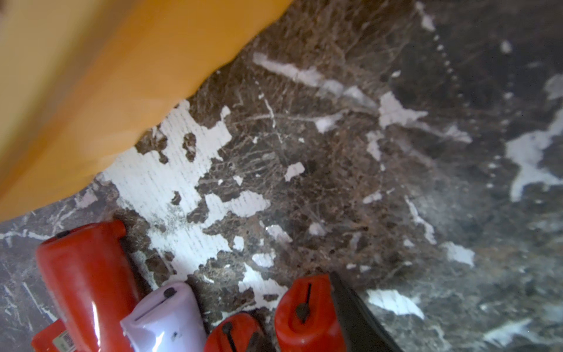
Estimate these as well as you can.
The side offset from the fingertips to the end red torch near (304, 314) works out to 1.0 centimetres right.
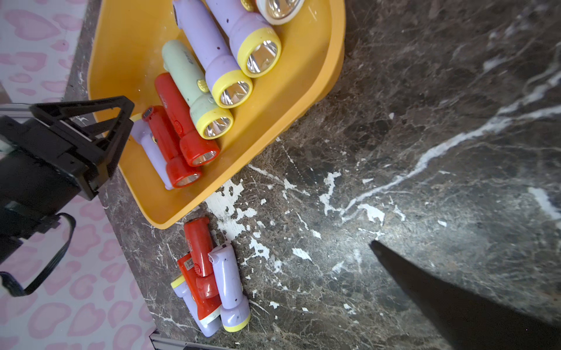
The side offset from the fingertips to the yellow-orange storage box near (333, 60) works out to 3.0 centimetres right.
